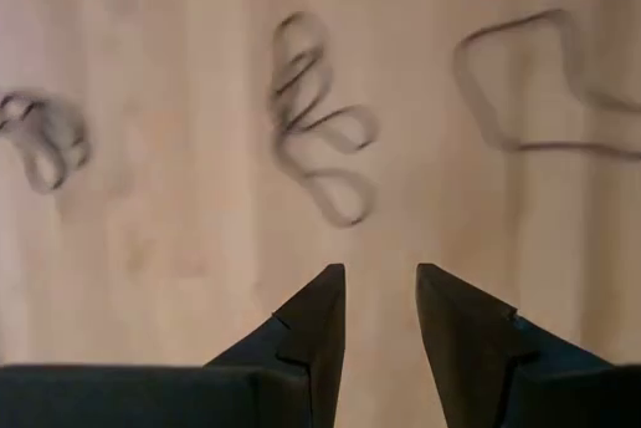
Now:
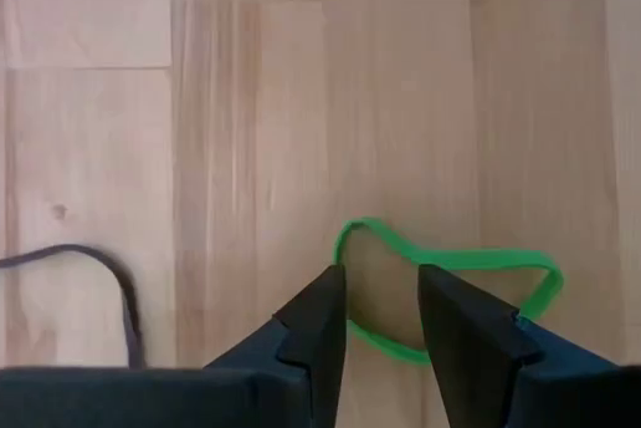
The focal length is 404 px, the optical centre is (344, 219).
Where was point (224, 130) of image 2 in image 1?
out of view
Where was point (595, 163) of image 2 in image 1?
out of view
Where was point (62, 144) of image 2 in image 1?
out of view
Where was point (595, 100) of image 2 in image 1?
out of view
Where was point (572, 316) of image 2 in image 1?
out of view
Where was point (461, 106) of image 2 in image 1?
out of view
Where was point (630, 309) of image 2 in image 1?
out of view
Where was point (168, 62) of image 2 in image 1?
out of view
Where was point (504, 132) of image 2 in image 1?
out of view
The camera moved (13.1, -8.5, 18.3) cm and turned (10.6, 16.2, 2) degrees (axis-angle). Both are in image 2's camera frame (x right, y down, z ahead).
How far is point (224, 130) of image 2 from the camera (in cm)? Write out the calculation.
In image 1: out of view, so can't triangulate
Estimated depth: about 12.1 cm
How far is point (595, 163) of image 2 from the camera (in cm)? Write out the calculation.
In image 1: out of view, so can't triangulate
Estimated depth: about 13.0 cm
